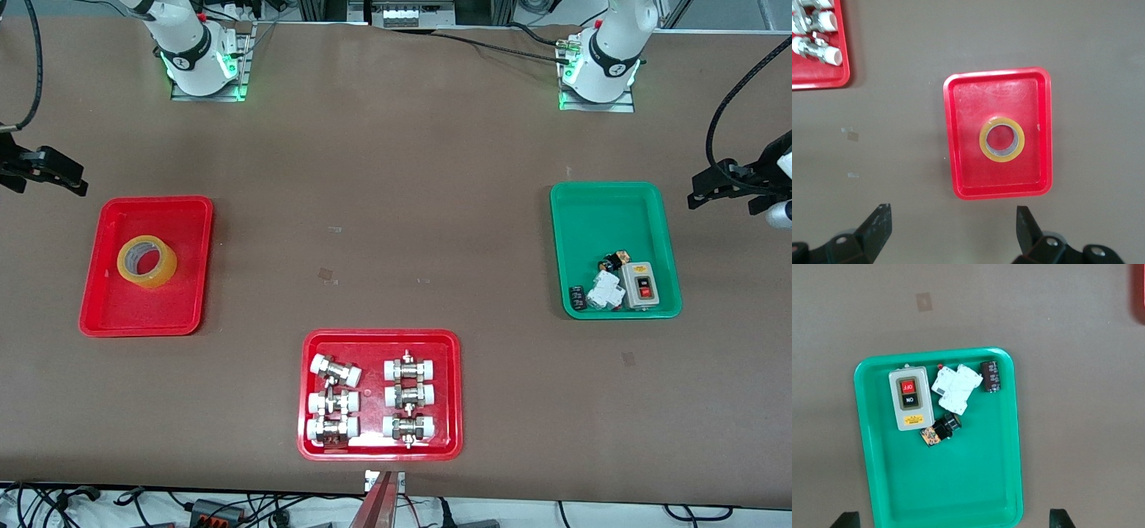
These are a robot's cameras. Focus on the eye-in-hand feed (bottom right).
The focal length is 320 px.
(1) Project the fingertip-to-green tray at [884, 482] vector onto the approach axis: how long is it?
Solution: Approximately 38.8 cm.
(2) Determine the left-right offset of the green tray at [884, 482] from the fingertips.
Solution: Should be 15.4 cm left.
